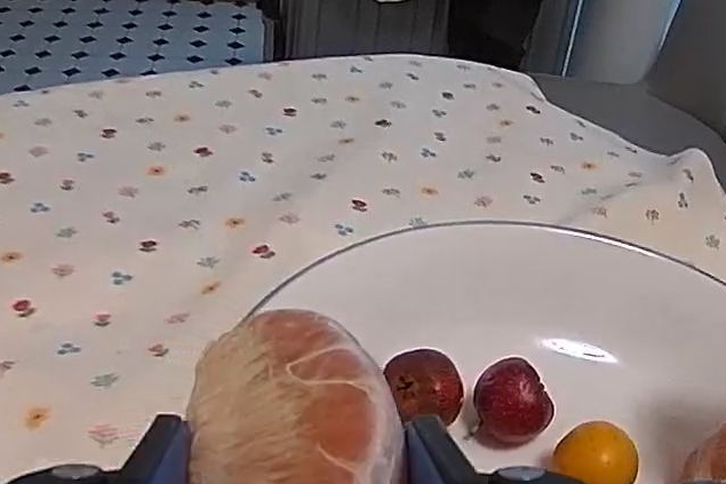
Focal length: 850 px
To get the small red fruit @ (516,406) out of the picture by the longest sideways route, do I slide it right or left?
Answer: Left
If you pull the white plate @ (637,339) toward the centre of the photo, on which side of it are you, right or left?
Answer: Left
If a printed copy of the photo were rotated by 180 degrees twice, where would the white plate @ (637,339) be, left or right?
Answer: Right
